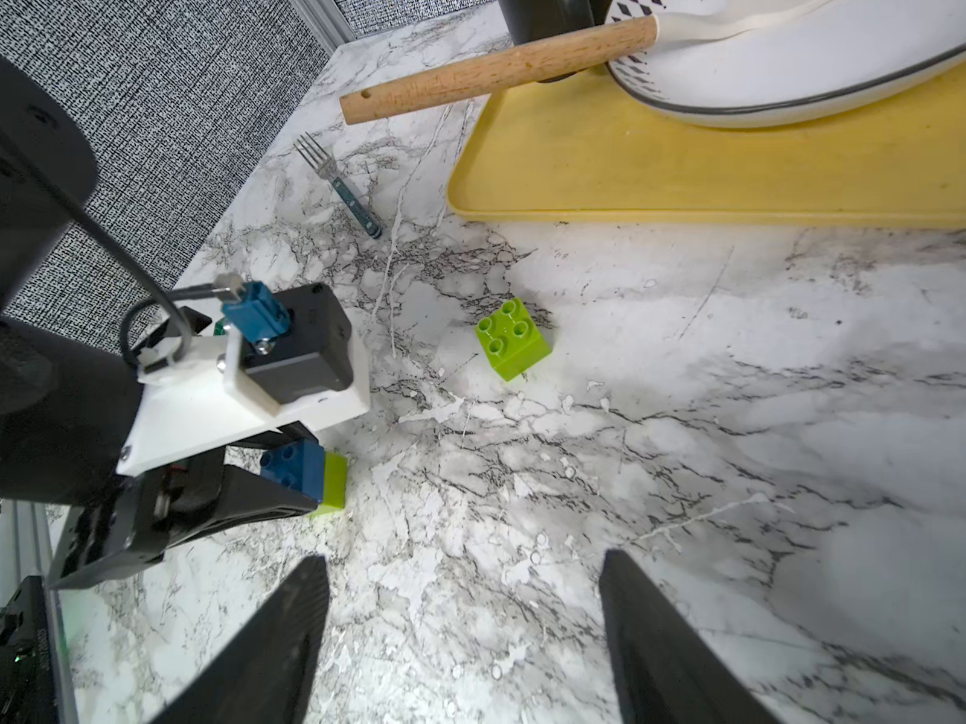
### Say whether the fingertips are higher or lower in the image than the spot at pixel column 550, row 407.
lower

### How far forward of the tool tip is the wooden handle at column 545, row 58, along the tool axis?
approximately 21.1 cm

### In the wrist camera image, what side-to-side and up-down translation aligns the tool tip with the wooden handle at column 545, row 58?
right 4.6 cm, then up 12.3 cm

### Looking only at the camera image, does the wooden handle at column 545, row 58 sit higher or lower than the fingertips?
higher

